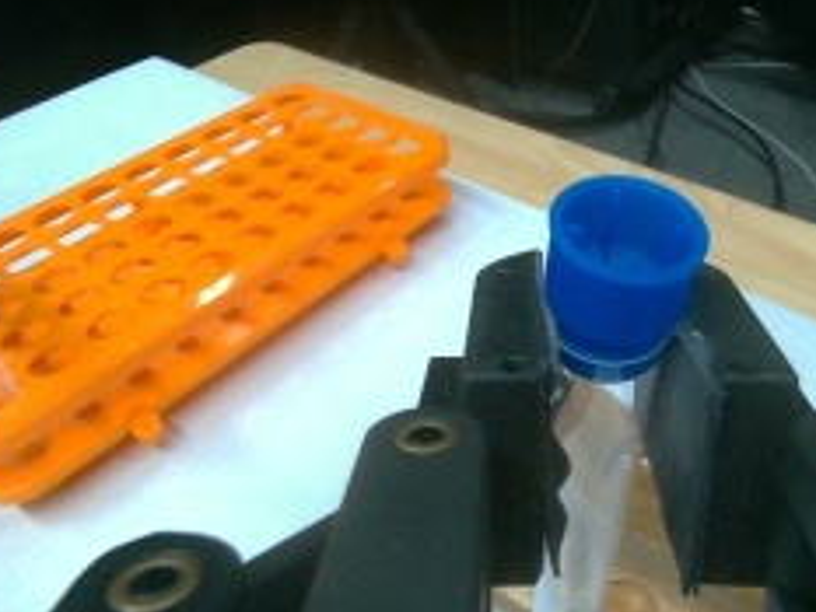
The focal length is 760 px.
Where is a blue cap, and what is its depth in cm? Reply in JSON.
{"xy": [628, 246], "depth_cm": 8.5}
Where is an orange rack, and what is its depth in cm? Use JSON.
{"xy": [148, 271], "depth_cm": 31.2}
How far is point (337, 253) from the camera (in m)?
0.358
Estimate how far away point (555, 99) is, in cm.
168.0
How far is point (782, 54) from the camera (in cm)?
199.4
